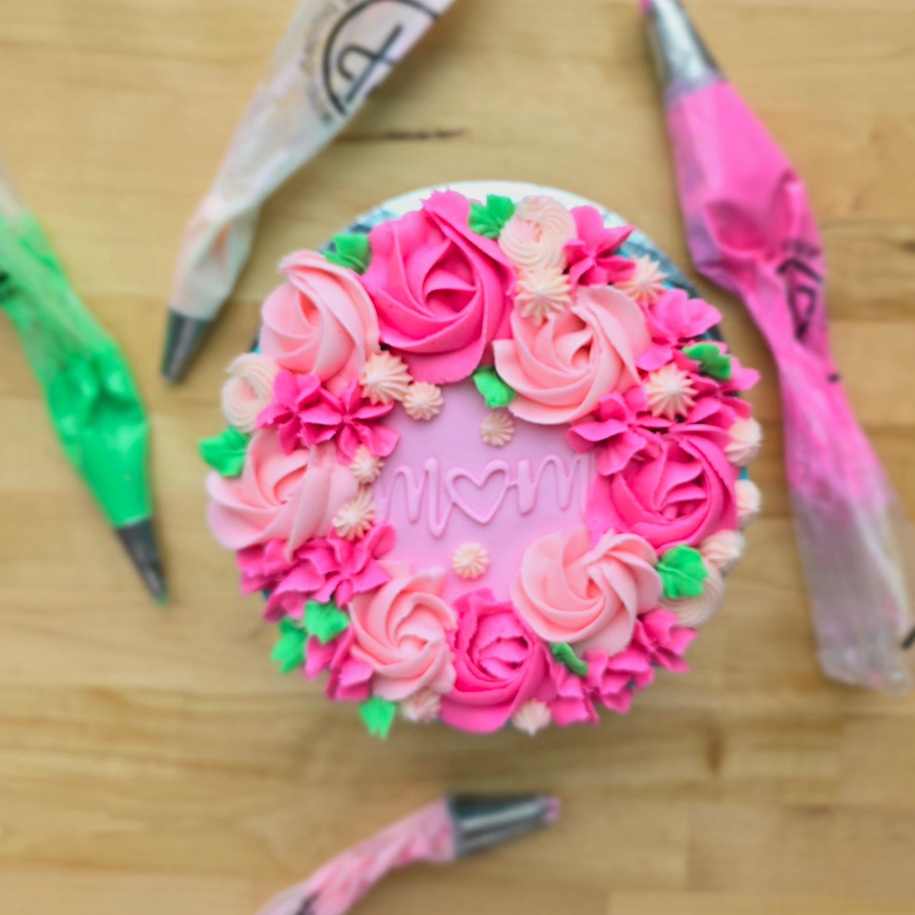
- front-most of the piped heart shape, the round metal nozzle at (497,819): the piped heart shape
- larger camera distance the small cream swirl at (248,389) or the spot at pixel (806,269): the spot at pixel (806,269)
- the decorated round cake at (485,461) → the piped heart shape at (478,491) length: 0.010 metres
- far object the decorated round cake vs the spot at pixel (170,673): the spot at pixel (170,673)
- the spot at pixel (263,414) depth from viewpoint: 0.427 metres
- camera-to-spot at pixel (866,207) distance: 0.527 metres
- estimated 3D distance, the small cream swirl at (248,389) to the round metal nozzle at (497,819): 0.218 metres
